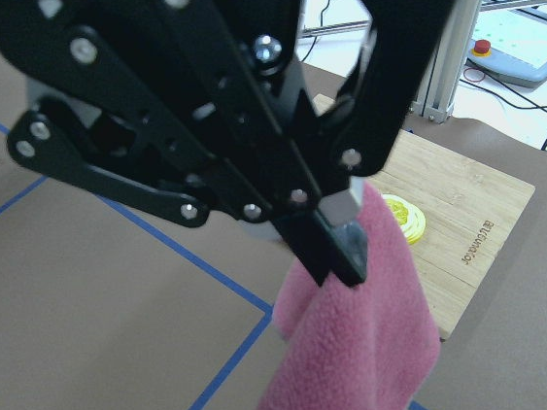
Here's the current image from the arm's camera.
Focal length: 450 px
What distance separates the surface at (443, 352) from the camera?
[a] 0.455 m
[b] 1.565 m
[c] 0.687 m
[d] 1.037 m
[a] 0.455 m

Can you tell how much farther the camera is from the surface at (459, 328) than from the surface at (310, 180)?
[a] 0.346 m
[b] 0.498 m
[a] 0.346 m

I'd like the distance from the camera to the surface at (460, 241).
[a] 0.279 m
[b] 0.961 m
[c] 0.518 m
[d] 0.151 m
[c] 0.518 m

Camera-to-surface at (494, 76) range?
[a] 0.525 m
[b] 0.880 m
[b] 0.880 m

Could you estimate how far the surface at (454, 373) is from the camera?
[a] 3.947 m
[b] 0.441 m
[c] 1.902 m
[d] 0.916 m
[b] 0.441 m

